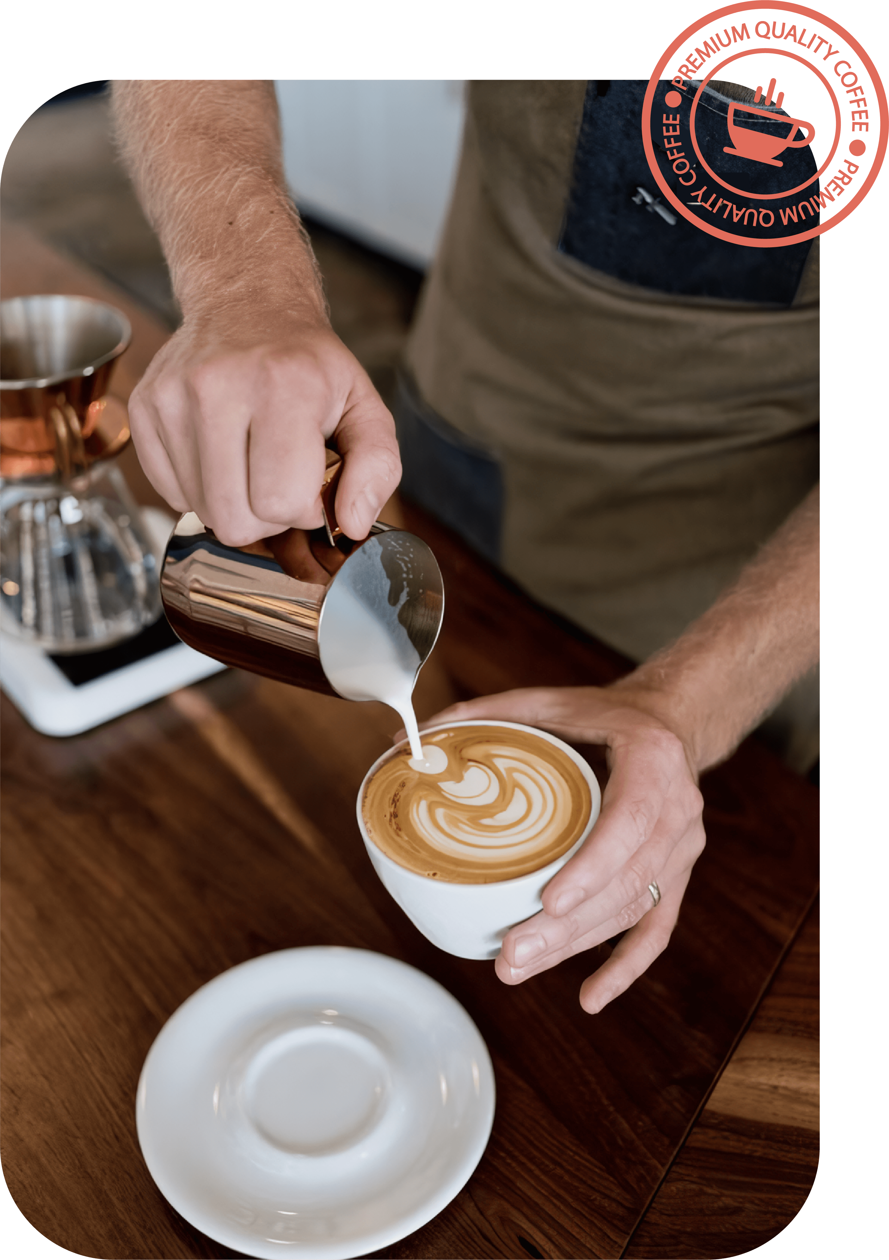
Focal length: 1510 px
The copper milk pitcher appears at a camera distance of 54.4 centimetres.
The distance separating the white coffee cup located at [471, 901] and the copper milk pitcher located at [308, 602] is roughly 12.4 centimetres.
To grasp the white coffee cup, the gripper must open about 8.8 centimetres.
